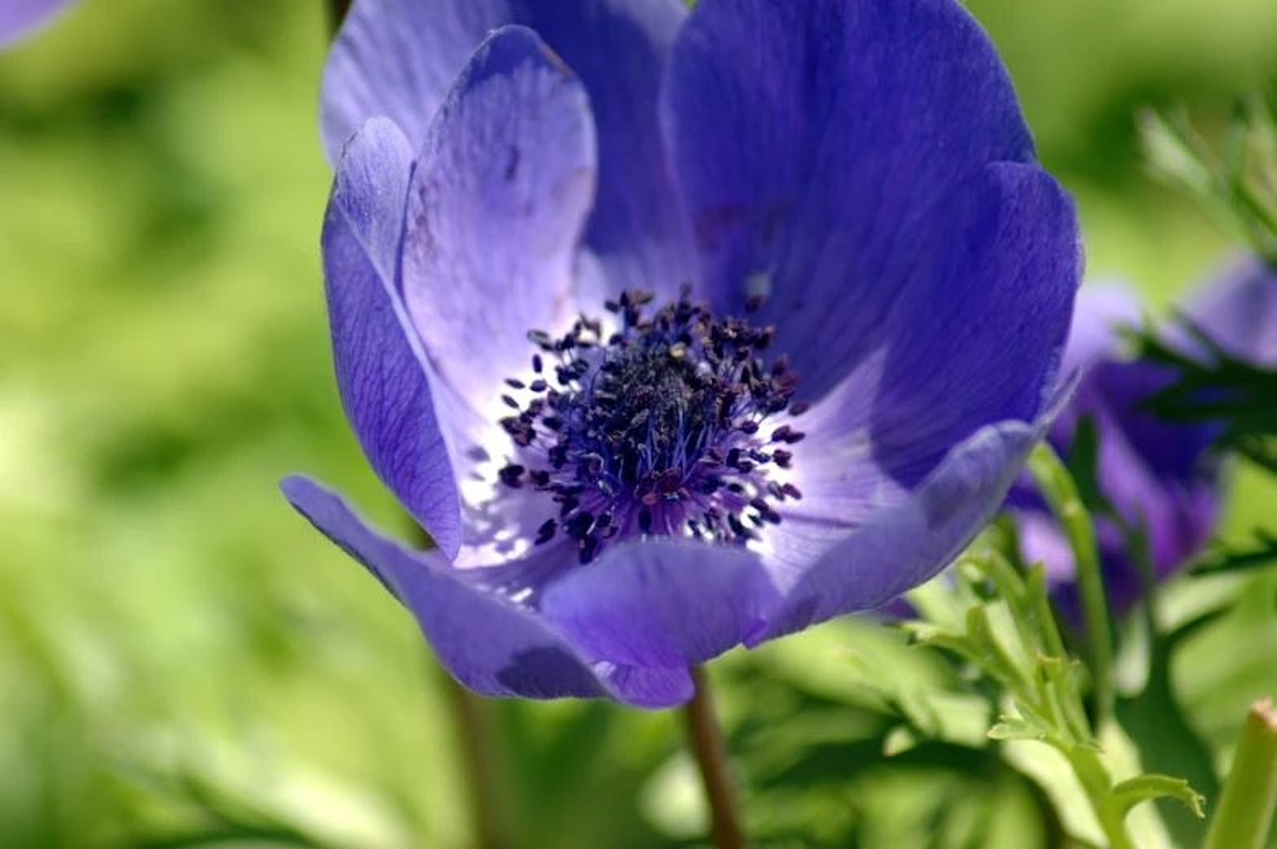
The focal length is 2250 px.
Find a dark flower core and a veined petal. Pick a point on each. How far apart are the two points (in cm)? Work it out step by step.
Dark flower core: pixel (653, 427), depth ≈ 19.3 cm
Veined petal: pixel (494, 251), depth ≈ 19.3 cm
Gap in the image plane ≈ 2.0 cm
Depth gap = 19.3 - 19.3 = 0.0 cm
Distance = √(gap in the image plane² + depth gap²) = √(2.0² + 0.0²) = 2.0 cm
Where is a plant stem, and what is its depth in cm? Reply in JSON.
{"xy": [1082, 571], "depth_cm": 17.3}
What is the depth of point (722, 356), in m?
0.195
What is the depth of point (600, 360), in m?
0.203
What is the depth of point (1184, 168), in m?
0.196
